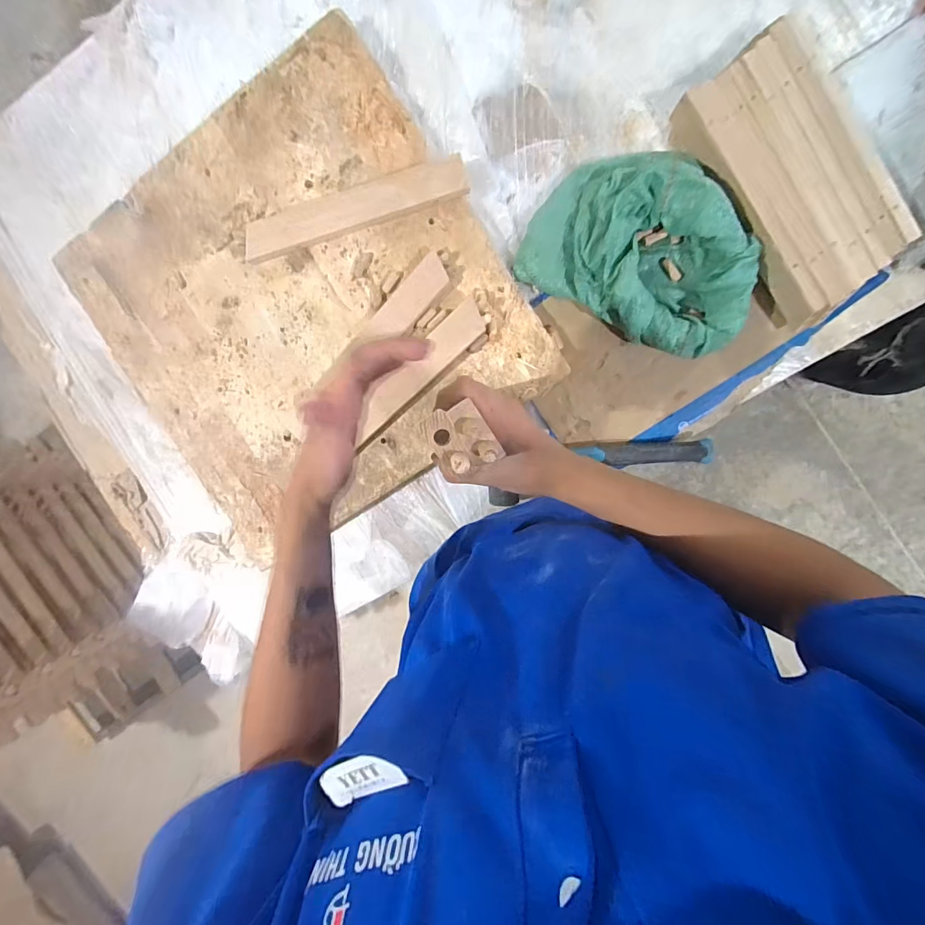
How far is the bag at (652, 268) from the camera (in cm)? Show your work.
Edge pixels: (542, 203), (748, 317)
Physical size ≈ 32.1 cm
Apparent size = √((748 - 542)² + (317 - 203)²) = 235 px
Focal length ≈ 450 px
Distance from the camera = focal length × physical size / apparent size = 450 × 32.1 / 235 = 61.5 cm
